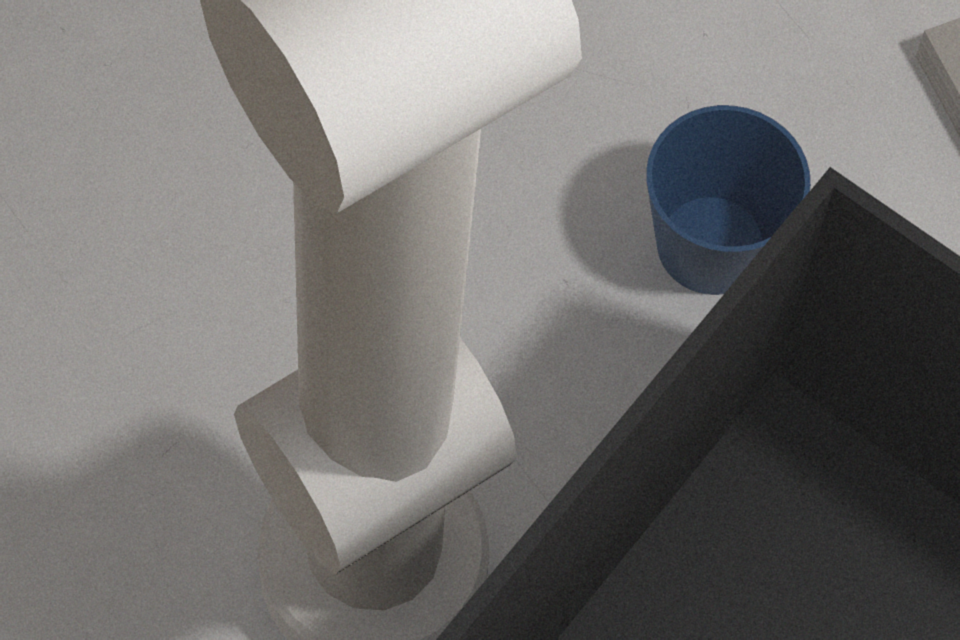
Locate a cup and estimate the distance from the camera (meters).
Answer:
[721, 192], 1.595 meters

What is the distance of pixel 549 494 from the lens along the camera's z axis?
5.014 feet

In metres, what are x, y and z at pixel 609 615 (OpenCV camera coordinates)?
(0.066, 0.152, 1.499)

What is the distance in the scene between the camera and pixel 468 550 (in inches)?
58.13

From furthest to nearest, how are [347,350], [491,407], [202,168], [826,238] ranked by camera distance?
[202,168]
[826,238]
[491,407]
[347,350]

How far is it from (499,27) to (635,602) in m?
0.595

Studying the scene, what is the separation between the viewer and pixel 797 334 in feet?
4.937

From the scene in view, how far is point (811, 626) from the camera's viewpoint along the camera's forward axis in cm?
150.0

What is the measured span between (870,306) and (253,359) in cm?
33.7

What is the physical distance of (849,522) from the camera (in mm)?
1525

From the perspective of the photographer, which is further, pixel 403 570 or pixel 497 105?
pixel 403 570

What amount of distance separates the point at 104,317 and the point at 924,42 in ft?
1.569

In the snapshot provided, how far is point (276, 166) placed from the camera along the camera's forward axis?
160.2 centimetres

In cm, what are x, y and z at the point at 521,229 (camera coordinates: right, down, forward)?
(2.3, -4.9, 159.2)

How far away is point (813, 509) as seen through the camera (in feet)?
5.010

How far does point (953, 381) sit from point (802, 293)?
9.0 cm

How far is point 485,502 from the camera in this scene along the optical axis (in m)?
1.525

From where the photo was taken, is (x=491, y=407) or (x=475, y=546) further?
(x=475, y=546)
